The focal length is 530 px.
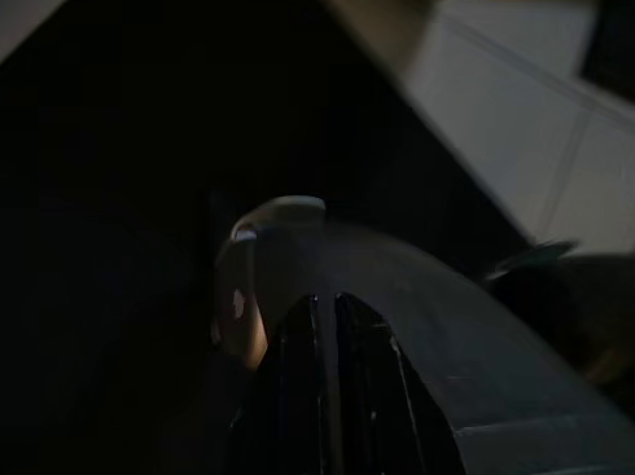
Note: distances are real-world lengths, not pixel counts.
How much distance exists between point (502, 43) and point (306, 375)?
775mm

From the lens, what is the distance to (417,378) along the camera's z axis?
0.085m

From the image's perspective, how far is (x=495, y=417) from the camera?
4.70 inches

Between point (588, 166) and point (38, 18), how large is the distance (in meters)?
0.751

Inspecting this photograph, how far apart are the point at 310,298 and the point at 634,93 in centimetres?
92.8

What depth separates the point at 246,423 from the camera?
0.251 feet

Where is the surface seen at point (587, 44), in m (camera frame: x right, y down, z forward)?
(0.406, -0.291, 0.822)

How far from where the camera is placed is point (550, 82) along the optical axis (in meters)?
0.789

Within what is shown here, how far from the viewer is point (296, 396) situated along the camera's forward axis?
0.079 m

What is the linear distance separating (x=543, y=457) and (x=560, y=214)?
74.5 centimetres

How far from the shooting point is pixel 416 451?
7.3 cm

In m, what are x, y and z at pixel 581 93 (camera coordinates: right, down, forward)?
(0.390, -0.213, 0.806)

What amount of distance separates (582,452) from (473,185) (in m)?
0.643

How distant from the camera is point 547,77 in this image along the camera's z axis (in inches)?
31.00

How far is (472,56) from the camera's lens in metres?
0.728

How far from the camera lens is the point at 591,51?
824 millimetres

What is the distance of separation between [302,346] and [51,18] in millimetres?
566

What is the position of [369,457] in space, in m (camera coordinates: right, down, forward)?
(0.007, 0.030, 0.073)
